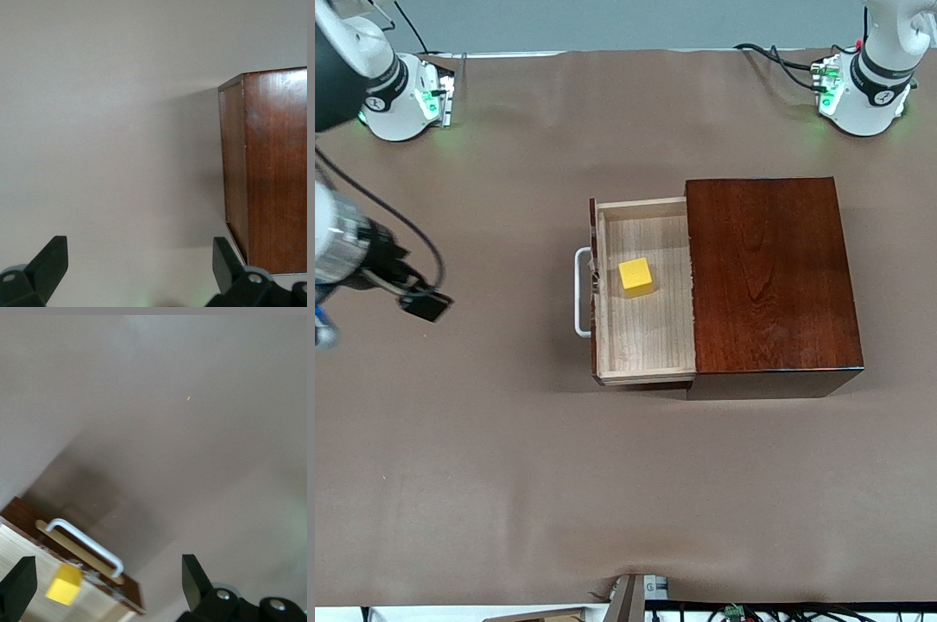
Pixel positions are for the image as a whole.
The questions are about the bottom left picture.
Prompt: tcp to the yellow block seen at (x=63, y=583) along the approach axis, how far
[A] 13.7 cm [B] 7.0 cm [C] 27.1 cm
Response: C

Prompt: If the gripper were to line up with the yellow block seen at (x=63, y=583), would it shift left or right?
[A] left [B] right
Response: A

